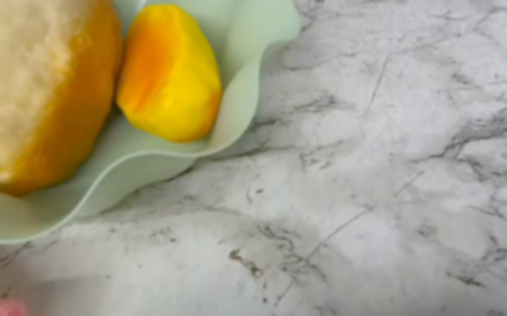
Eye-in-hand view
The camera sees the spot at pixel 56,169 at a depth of 222 mm.
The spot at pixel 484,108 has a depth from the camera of 244 mm.
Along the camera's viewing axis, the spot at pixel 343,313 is 179 mm out.
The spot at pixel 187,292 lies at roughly 197 mm from the camera.
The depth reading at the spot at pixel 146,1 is 297 mm.
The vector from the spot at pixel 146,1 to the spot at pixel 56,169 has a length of 126 mm.
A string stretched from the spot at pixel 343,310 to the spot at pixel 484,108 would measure 146 mm.
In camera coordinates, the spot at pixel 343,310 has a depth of 180 mm.
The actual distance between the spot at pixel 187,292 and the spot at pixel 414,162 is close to 127 mm.
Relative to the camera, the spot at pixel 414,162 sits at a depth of 225 mm.
